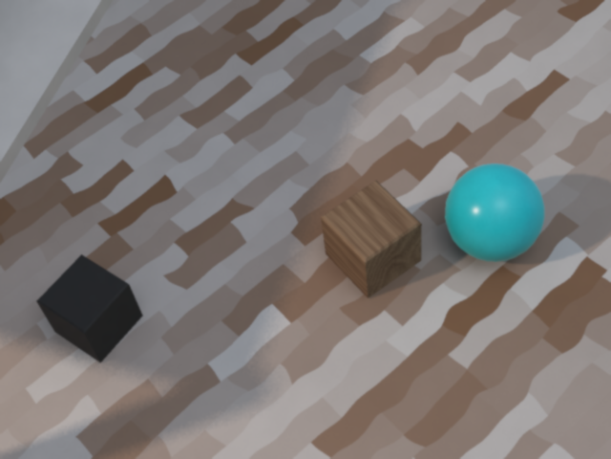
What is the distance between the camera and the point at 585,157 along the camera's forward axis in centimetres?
51.4

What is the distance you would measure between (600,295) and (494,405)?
0.077 metres

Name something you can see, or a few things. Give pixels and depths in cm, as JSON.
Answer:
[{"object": "block", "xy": [91, 308], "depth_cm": 45.1}]

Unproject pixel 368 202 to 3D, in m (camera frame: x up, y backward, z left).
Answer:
(0.013, -0.468, -0.030)

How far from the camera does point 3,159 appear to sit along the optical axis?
536 mm

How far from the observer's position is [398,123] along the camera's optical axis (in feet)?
1.765

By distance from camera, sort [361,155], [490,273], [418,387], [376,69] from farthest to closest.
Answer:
[376,69] → [361,155] → [490,273] → [418,387]

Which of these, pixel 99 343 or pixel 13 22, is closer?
pixel 99 343

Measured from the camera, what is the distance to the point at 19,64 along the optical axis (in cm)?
57.6

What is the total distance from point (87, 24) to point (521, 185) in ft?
0.935

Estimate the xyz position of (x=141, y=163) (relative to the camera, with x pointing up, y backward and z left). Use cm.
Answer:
(3.5, -53.8, 8.8)

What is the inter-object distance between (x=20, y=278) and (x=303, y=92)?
18.3 cm

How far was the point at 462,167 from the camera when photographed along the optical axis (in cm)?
51.7

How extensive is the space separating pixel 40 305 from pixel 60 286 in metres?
0.013

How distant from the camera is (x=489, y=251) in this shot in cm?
45.7

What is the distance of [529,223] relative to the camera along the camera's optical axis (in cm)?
45.2

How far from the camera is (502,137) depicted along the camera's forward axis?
0.526m

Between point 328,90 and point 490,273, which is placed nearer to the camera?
point 490,273
